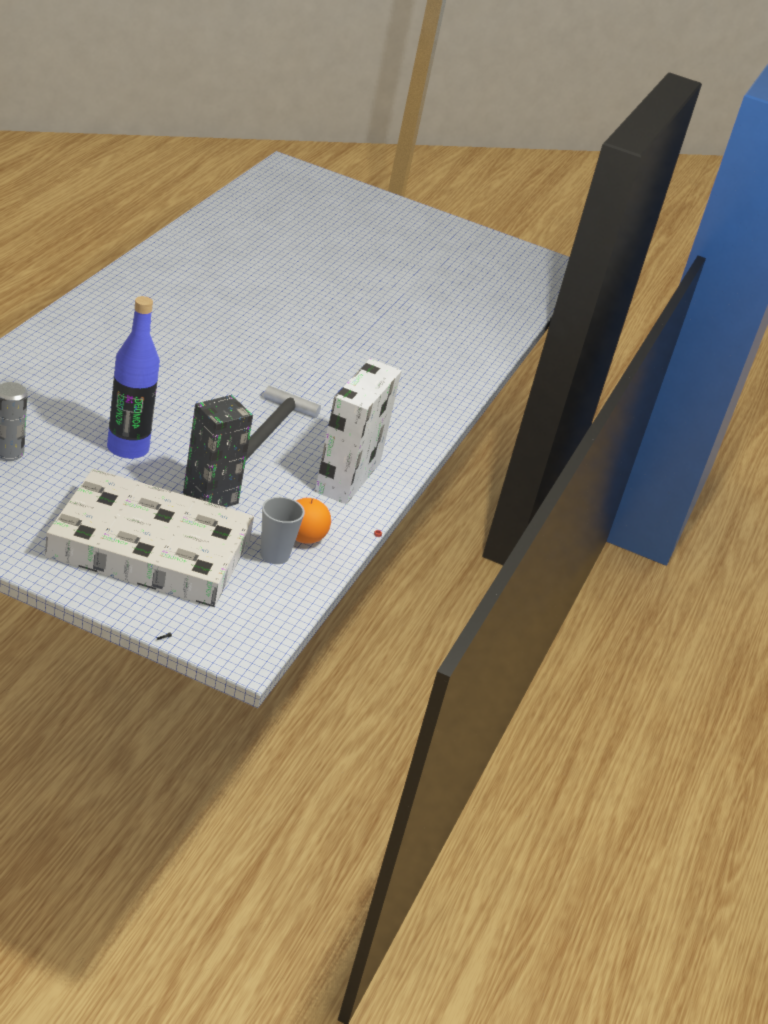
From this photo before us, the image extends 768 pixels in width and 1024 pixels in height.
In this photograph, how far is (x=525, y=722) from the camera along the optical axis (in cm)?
325.3

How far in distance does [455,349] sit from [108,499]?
100.2 centimetres

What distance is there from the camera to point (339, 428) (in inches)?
103.02

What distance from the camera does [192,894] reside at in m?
2.723

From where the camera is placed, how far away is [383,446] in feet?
9.160

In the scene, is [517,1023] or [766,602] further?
[766,602]

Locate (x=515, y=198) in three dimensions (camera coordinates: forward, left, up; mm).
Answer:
(5462, -477, 1137)

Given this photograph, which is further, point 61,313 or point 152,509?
point 61,313

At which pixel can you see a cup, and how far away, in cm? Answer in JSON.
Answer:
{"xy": [279, 528], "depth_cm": 246.6}

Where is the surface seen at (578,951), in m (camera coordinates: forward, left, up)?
(2.785, -0.360, -0.813)

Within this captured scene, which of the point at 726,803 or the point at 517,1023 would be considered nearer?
the point at 517,1023

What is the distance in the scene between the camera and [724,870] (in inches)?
118.79

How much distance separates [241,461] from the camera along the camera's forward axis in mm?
2575

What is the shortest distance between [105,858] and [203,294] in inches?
46.90

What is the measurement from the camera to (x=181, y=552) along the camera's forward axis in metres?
2.419

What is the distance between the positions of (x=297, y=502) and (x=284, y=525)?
6.2cm

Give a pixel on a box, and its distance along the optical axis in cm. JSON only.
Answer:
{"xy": [357, 430], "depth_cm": 260.4}

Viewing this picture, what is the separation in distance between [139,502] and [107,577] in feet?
0.505

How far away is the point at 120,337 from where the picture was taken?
3.002 meters
